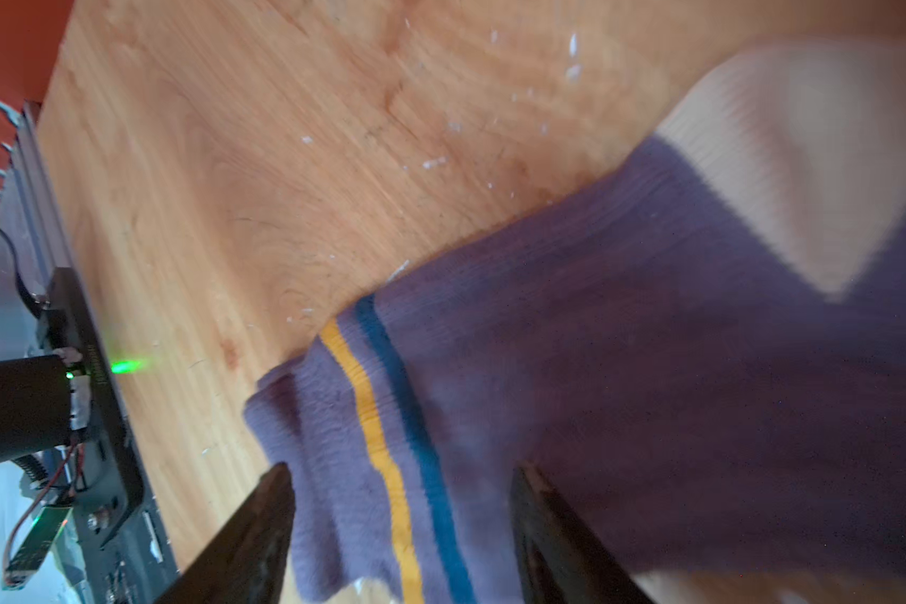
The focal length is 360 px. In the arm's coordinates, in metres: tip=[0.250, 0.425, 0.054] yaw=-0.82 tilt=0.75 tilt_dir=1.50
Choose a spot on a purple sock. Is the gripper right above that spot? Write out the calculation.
Purple sock: pixel (623, 353)
Spot straight below the gripper: (443, 443)
Gap right in the picture ≈ 0.051 m
Gap up in the picture ≈ 0.031 m
Picture right, in the arm's axes = (cos(yaw), sin(yaw)) = (cos(-0.82), sin(-0.82)) = (0.682, -0.731)
Picture up, in the arm's axes = (-sin(yaw), cos(yaw)) = (0.731, 0.682)
Move = gap right · picture right + gap up · picture up = 0.051 · (0.682, -0.731) + 0.031 · (0.731, 0.682) = (0.057, -0.016) m
Target = tip + move = (0.250, 0.425) + (0.057, -0.016) = (0.307, 0.409) m
Distance to move = √(0.057² + (-0.016)²) = 0.059 m
Lined up (within 0.02 m)? 0.059 ≥ 0.02, so no
